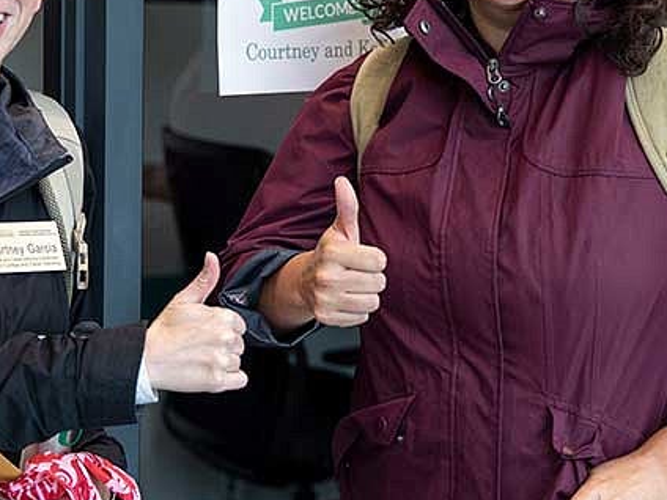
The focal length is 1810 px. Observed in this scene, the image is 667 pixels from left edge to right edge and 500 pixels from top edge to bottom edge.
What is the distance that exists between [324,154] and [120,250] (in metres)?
0.31

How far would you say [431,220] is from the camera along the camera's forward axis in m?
1.97

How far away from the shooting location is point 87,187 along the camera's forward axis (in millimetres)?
2068

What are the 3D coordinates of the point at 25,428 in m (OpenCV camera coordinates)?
(-0.29, 0.17, 1.71)

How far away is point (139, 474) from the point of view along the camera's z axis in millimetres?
2413

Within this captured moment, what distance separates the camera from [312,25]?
2428mm

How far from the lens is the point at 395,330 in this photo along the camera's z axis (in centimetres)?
200

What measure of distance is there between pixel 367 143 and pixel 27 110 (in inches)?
15.4

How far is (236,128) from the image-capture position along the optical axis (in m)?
2.43

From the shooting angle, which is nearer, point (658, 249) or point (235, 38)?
point (658, 249)

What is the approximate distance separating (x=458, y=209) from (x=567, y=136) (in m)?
0.15

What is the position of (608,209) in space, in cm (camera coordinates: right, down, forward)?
(29, -4, 195)

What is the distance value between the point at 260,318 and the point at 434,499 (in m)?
0.27

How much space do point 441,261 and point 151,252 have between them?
1.78ft

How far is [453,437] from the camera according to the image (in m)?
1.96

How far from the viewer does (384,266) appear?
186 cm

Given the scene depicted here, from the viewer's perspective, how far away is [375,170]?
2.06 meters

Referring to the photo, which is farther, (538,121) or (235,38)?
(235,38)

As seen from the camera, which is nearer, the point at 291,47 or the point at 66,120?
the point at 66,120

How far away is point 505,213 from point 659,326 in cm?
22

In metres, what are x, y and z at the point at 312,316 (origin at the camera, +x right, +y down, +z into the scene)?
(-0.02, 0.07, 1.95)
